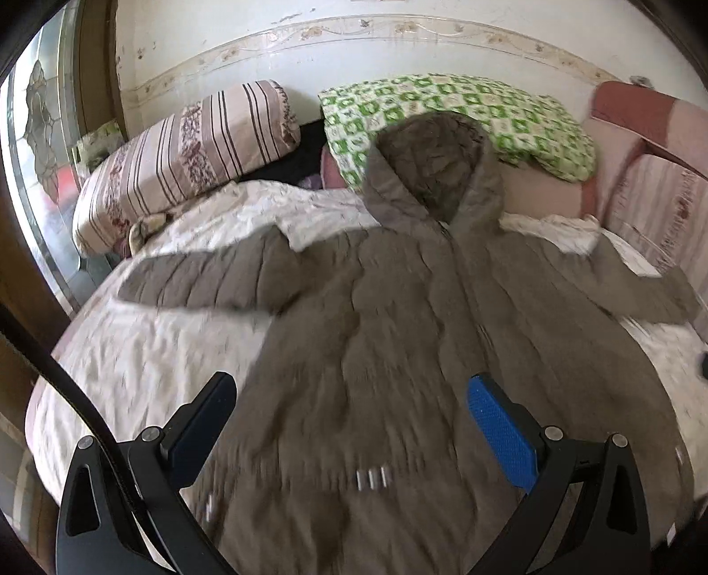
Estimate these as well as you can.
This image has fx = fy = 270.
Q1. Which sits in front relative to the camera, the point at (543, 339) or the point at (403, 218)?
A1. the point at (543, 339)

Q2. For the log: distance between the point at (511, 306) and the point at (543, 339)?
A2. 65 mm

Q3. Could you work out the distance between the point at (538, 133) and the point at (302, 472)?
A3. 713 mm

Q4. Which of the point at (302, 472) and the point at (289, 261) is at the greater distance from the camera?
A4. the point at (289, 261)

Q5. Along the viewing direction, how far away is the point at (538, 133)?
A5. 435 mm

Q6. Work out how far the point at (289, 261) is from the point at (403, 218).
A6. 230 mm

